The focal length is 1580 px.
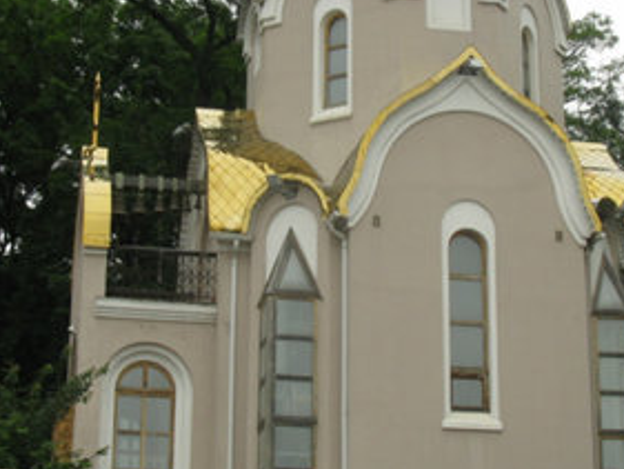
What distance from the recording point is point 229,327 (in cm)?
2007

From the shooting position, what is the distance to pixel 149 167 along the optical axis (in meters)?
30.2

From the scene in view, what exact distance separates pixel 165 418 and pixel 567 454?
510cm

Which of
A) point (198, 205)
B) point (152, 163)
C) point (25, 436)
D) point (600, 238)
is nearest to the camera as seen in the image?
point (25, 436)

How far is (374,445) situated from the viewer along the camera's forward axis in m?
18.1

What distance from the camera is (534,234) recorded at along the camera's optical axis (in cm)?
1914

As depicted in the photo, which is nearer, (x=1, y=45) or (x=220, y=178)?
(x=220, y=178)

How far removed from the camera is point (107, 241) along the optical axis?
2083 cm

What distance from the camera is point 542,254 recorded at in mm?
19083

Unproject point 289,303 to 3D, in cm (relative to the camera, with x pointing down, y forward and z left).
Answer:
(81, 1869, 26)

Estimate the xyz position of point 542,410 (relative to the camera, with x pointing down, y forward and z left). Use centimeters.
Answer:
(205, 1849, -270)

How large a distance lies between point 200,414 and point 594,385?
16.2ft

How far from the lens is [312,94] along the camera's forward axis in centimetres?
2149

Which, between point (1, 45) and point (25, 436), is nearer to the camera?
point (25, 436)

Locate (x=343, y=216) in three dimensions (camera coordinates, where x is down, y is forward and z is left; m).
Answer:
(-0.21, 18.78, -0.37)

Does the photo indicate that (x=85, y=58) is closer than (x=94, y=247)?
No

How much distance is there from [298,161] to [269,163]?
15.4 inches

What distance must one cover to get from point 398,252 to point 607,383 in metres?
2.93

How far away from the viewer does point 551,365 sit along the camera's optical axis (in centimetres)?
1868

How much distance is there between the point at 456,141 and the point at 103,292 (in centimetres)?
496

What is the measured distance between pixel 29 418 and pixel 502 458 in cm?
559

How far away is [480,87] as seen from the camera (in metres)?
19.4

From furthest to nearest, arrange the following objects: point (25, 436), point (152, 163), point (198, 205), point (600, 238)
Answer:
point (152, 163)
point (198, 205)
point (600, 238)
point (25, 436)
